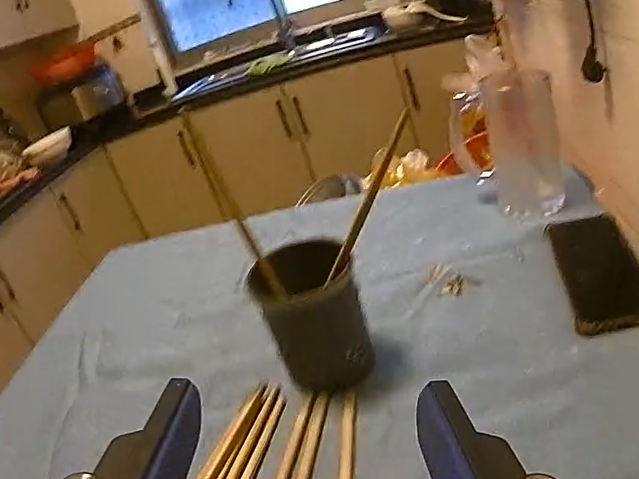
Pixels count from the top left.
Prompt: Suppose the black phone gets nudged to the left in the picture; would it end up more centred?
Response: Yes

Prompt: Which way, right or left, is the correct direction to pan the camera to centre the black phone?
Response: Right

